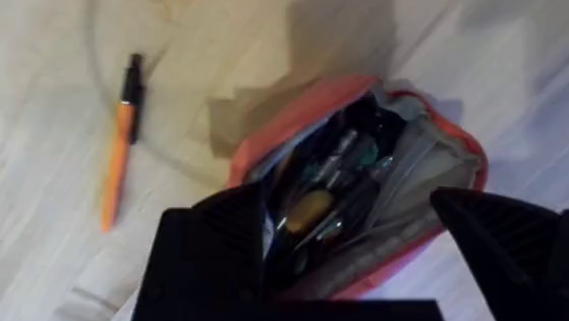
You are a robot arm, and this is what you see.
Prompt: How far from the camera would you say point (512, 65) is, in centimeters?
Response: around 27.0 cm

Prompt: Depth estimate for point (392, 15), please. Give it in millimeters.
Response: around 253 mm

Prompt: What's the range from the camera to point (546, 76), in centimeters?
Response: around 27.5 cm

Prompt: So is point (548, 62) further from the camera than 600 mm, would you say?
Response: no

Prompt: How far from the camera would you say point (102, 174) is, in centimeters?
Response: around 28.4 cm

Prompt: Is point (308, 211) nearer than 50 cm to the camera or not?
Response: yes

